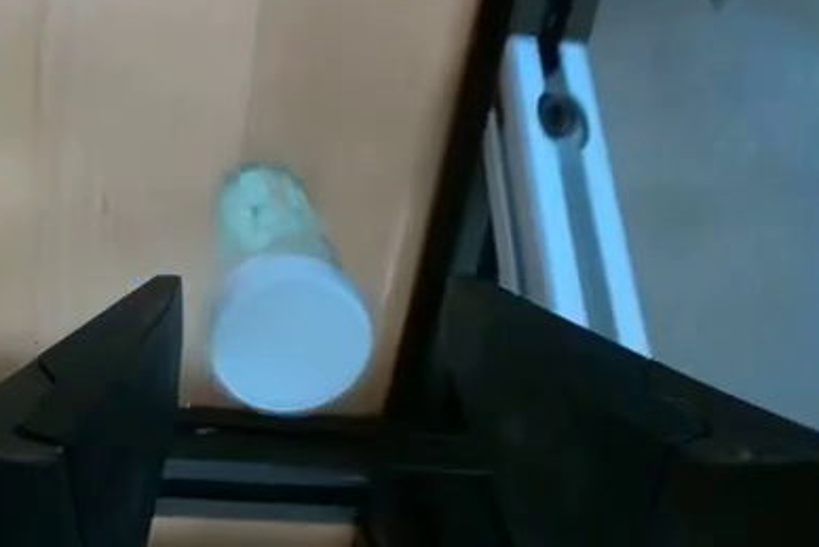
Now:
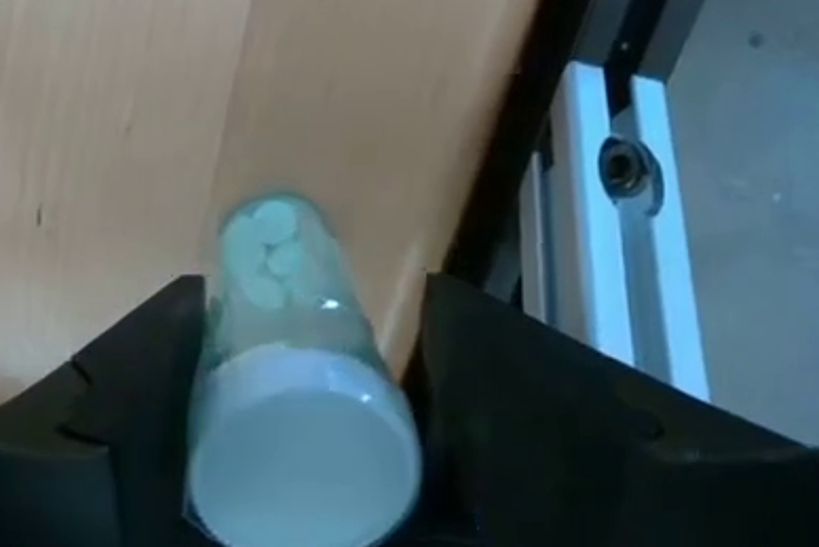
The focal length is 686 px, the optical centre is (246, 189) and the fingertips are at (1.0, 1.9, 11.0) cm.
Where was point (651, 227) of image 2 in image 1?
[581, 157]
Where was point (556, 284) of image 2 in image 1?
[517, 219]
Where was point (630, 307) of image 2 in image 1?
[570, 226]
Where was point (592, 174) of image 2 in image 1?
[533, 122]
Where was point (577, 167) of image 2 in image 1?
[521, 118]
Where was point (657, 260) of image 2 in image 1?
[588, 182]
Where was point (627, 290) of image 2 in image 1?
[568, 212]
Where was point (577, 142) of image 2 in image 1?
[519, 98]
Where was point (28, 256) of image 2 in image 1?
[97, 239]
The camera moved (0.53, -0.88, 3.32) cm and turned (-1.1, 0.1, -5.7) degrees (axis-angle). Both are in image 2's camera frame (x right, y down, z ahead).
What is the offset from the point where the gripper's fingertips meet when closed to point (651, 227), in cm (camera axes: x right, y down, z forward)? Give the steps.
In image 1: (581, 157)
Lens distortion: small
Corrected for the turn = (581, 157) rotated by (1.1, -0.1, 5.7) degrees = (582, 177)
Disparity in x = 582 - 651 = -69 px
Pixels from centre = 582 - 246 = 336 px
Depth = (focal length * move right - pixels from centre * move ahead) / disparity = (686 * 0.53 - 336 * 3.32) / (-69) = (363.58 - 1115.52) / (-69) = -751.94 / (-69) = 10.9 cm
Right of the camera = (x - centre x) * depth / focal length = (651 - 246) * 10.9 / 686 = 6.4 cm
Down from the camera = (y - centre y) * depth / focal length = (227 - 189) * 10.9 / 686 = 0.6 cm
Offset = (right, down, depth) - fingertips = (6.4, 0.6, 10.9) - (1.0, 1.9, 11.0) = (5.4, -1.3, -0.1) cm
Would closing now pinch that exact spot? no
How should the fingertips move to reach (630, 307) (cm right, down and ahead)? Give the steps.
In image 1: (570, 226)
Lens distortion: small
Corrected for the turn = (570, 226) rotated by (1.1, -0.1, 5.7) degrees = (564, 245)
Disparity in x = 564 - 630 = -66 px
Pixels from centre = 564 - 246 = 318 px
Depth = (focal length * move right - pixels from centre * move ahead) / disparity = (686 * 0.53 - 318 * 3.32) / (-66) = (363.58 - 1055.76) / (-66) = -692.18 / (-66) = 10.5 cm
Right of the camera = (x - centre x) * depth / focal length = (630 - 246) * 10.5 / 686 = 5.9 cm
Down from the camera = (y - centre y) * depth / focal length = (307 - 189) * 10.5 / 686 = 1.8 cm
Offset = (right, down, depth) - fingertips = (5.9, 1.8, 10.5) - (1.0, 1.9, 11.0) = (4.9, -0.1, -0.5) cm
Would closing now pinch that exact spot? maybe
